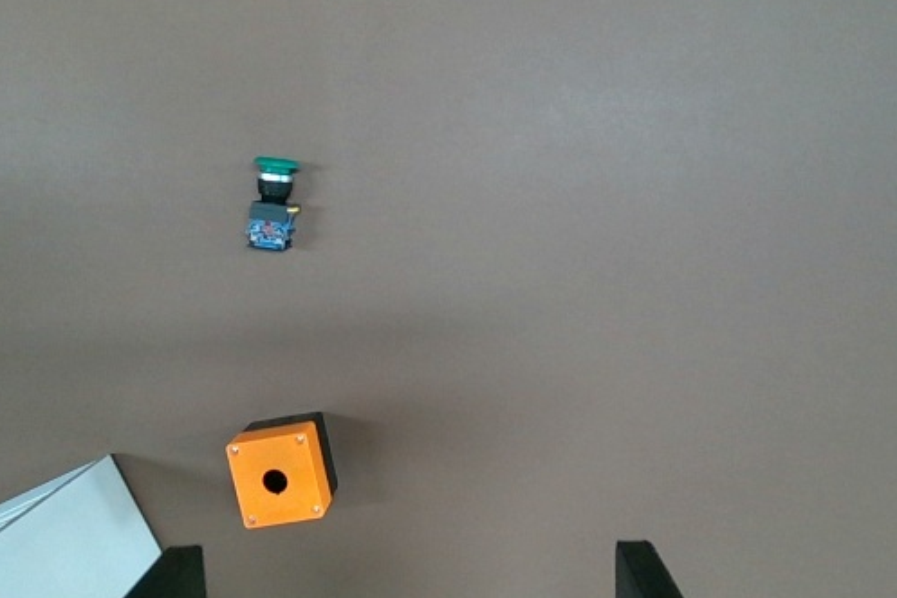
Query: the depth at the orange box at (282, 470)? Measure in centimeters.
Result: 59.6
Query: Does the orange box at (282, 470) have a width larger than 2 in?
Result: Yes.
